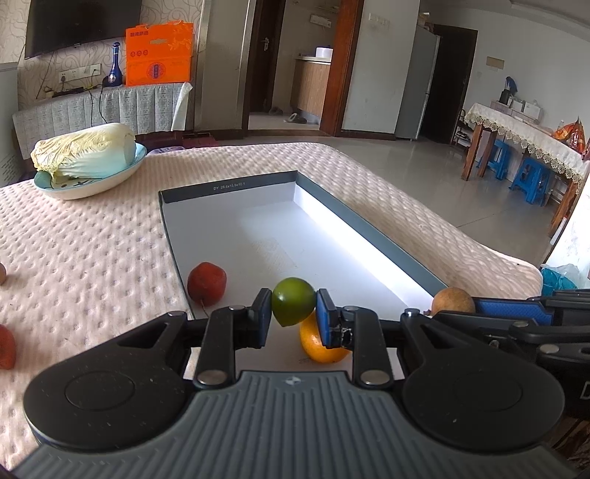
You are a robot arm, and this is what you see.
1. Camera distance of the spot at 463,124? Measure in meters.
Estimated at 3.311m.
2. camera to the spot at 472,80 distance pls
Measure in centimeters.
About 299.3cm from the camera.
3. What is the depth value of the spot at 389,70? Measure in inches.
Estimated at 95.5in.
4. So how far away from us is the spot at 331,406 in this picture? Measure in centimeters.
Close to 5.0cm.
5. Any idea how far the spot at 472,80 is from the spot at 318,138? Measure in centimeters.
Estimated: 282.9cm.
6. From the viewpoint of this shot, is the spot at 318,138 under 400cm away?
yes
